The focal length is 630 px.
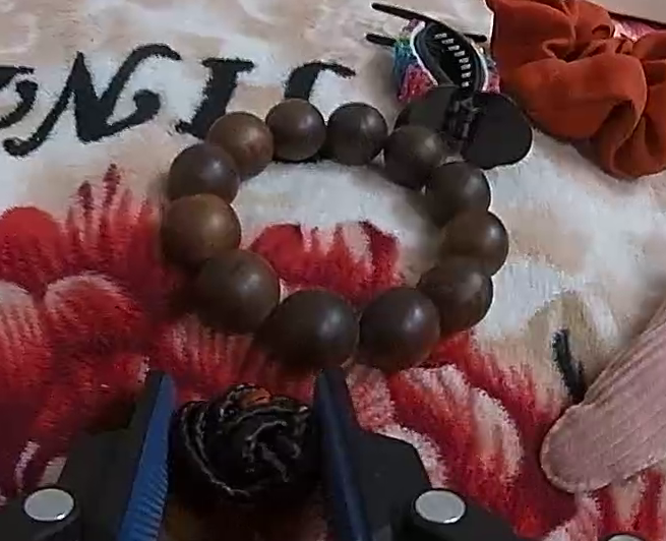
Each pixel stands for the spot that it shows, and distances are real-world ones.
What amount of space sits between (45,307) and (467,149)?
14.1 cm

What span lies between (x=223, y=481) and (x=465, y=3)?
0.879 feet

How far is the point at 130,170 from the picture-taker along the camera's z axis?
0.17 m

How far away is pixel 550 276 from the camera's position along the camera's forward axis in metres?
0.18

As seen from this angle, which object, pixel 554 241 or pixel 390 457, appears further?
pixel 554 241

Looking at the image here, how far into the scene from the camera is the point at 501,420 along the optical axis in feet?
0.46

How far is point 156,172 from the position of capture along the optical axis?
17.3 cm

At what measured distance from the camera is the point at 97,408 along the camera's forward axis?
122 mm

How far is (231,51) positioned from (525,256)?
0.13 m

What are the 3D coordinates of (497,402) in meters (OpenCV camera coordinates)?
(0.039, 0.031, 0.143)

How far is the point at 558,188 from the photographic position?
0.681 feet

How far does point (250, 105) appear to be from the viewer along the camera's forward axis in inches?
8.06

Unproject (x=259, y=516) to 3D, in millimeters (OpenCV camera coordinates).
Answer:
(-13, 47, 113)

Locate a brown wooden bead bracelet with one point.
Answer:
(324,239)

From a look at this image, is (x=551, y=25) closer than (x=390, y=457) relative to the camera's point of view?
No

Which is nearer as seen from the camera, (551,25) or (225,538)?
(225,538)

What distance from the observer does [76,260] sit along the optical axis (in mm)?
148

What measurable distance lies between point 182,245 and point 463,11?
0.686 ft
